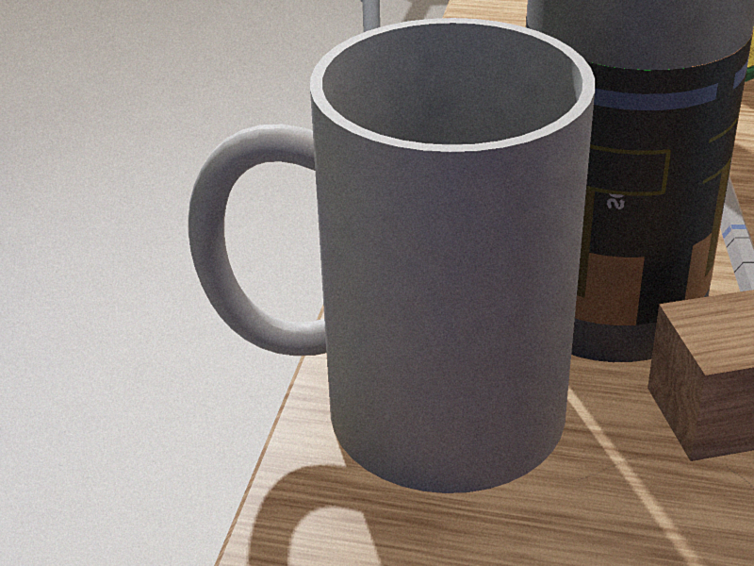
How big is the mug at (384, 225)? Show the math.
True size ≈ 12.5 cm
Opposite edges: (363, 467), (403, 22)
Size in the image = √((403 − 363)² + (467 − 22)²) = 447 px
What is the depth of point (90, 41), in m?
2.312
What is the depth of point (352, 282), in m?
0.323
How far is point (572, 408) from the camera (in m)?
0.380
